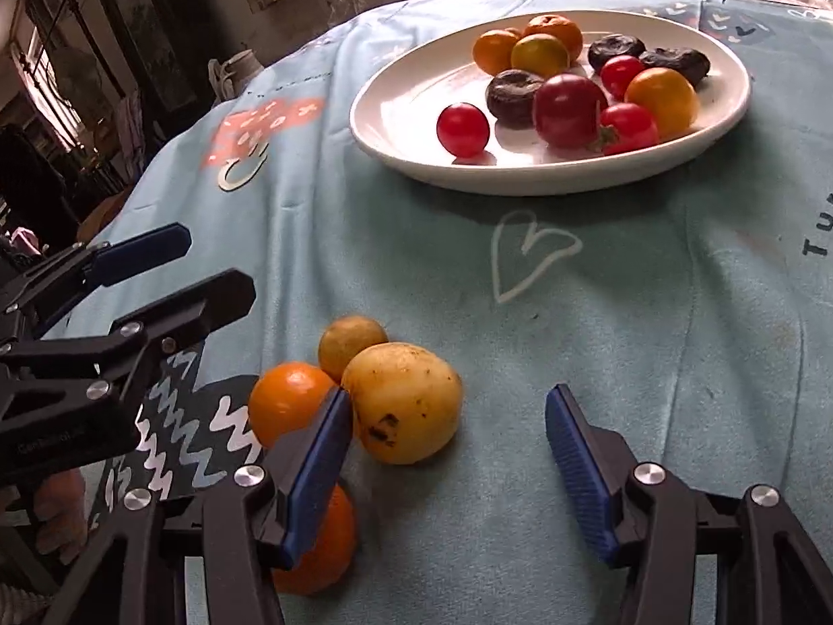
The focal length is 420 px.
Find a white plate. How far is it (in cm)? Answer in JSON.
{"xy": [405, 114], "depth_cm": 26.9}
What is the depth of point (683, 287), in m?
0.137
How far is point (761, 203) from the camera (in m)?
0.144
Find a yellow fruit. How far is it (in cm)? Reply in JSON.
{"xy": [405, 409], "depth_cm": 11.1}
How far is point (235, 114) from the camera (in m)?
0.403
